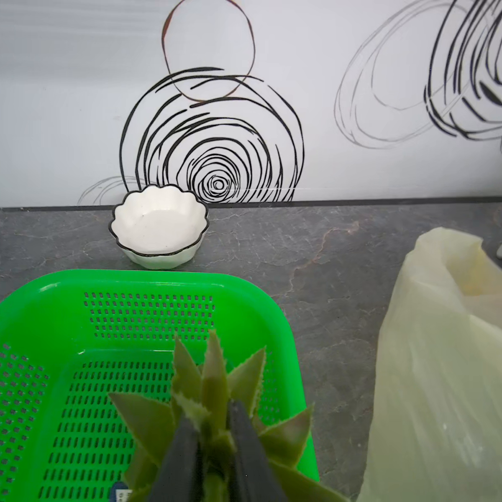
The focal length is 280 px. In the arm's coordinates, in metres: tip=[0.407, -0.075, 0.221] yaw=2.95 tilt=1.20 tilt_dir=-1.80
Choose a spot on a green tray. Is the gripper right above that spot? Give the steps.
Green tray: pixel (24, 434)
Spot straight below the gripper: (212, 412)
Gap right in the picture ≈ -0.157 m
Gap up in the picture ≈ 0.030 m (measured in the arm's xy plane; from this camera angle, the point appears below the landing spot)
Picture right, in the arm's axes = (cos(yaw), sin(yaw)) = (cos(2.95), sin(2.95)) = (-0.982, 0.190)
Picture up, in the arm's axes = (-sin(yaw), cos(yaw)) = (-0.190, -0.982)
Move = gap right × picture right + gap up × picture up = -0.157 × (-0.982, 0.190) + 0.030 × (-0.190, -0.982) = (0.148, -0.059) m
Target = tip + move = (0.407, -0.075) + (0.148, -0.059) = (0.555, -0.134) m
Length of the move = √(0.148² + (-0.059)²) = 0.159 m
Lined up (within 0.02 m)? 0.159 ≥ 0.02, so no
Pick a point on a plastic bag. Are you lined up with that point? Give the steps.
Plastic bag: pixel (498, 363)
Spot straight below the gripper: (212, 412)
Gap right in the picture ≈ 0.143 m
Gap up in the picture ≈ 0.028 m
Picture right, in the arm's axes = (cos(yaw), sin(yaw)) = (cos(2.95), sin(2.95)) = (-0.982, 0.190)
Picture up, in the arm's axes = (-sin(yaw), cos(yaw)) = (-0.190, -0.982)
Move = gap right × picture right + gap up × picture up = 0.143 × (-0.982, 0.190) + 0.028 × (-0.190, -0.982) = (-0.146, 0.000) m
Target = tip + move = (0.407, -0.075) + (-0.146, 0.000) = (0.261, -0.075) m
Length of the move = √((-0.146)² + 0.000²) = 0.146 m
Lined up (within 0.02 m)? 0.146 ≥ 0.02, so no
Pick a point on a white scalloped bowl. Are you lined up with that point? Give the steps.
White scalloped bowl: pixel (157, 227)
Spot straight below the gripper: (212, 412)
Gap right in the picture ≈ -0.069 m
Gap up in the picture ≈ 0.295 m
Picture right, in the arm's axes = (cos(yaw), sin(yaw)) = (cos(2.95), sin(2.95)) = (-0.982, 0.190)
Picture up, in the arm's axes = (-sin(yaw), cos(yaw)) = (-0.190, -0.982)
Move = gap right × picture right + gap up × picture up = -0.069 × (-0.982, 0.190) + 0.295 × (-0.190, -0.982) = (0.012, -0.303) m
Target = tip + move = (0.407, -0.075) + (0.012, -0.303) = (0.419, -0.378) m
Length of the move = √(0.012² + (-0.303)²) = 0.303 m
Lined up (within 0.02 m)? 0.303 ≥ 0.02, so no
